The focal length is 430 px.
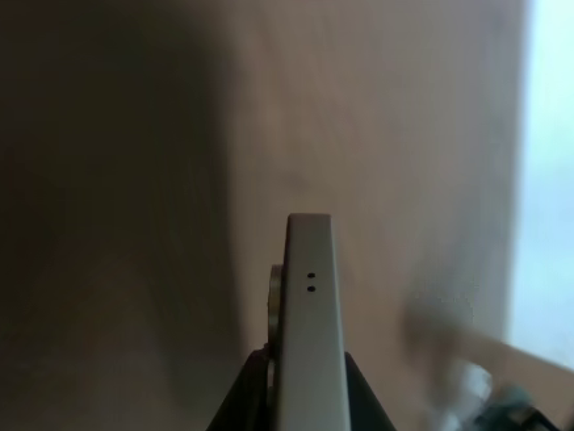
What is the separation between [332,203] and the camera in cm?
21.3

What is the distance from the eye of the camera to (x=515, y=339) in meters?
1.05

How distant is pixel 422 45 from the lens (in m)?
0.24

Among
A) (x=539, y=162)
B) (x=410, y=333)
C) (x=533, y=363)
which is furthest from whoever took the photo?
(x=533, y=363)

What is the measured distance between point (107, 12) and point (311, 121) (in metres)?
0.09

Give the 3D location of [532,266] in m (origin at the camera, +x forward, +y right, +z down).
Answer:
(0.757, 0.455, 0.094)

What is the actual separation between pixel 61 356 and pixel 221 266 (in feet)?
0.20

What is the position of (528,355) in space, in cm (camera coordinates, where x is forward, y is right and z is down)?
(106.4, 63.2, 36.6)

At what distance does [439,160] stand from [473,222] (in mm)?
170

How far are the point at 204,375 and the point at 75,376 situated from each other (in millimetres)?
56

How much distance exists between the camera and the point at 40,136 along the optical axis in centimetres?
10.4

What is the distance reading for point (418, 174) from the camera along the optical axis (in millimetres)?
291

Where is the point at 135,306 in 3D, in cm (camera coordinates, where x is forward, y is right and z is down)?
(13.8, -4.8, 2.9)

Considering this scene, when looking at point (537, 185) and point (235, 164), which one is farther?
point (537, 185)

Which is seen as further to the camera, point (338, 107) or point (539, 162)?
point (539, 162)

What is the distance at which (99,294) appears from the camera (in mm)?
127

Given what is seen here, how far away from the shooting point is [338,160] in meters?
0.21

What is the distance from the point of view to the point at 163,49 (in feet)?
0.40

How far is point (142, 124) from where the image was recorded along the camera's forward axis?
123 mm

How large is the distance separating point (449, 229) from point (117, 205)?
0.33m

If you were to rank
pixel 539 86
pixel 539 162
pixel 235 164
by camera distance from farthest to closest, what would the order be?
1. pixel 539 162
2. pixel 539 86
3. pixel 235 164

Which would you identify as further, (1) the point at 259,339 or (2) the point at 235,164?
(1) the point at 259,339

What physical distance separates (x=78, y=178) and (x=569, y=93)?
1.682 ft
